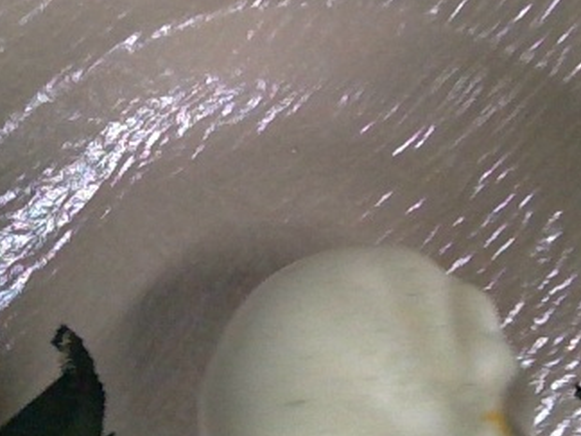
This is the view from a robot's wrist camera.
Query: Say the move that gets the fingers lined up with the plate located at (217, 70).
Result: Left by 2.0 cm / up by 2.6 cm.
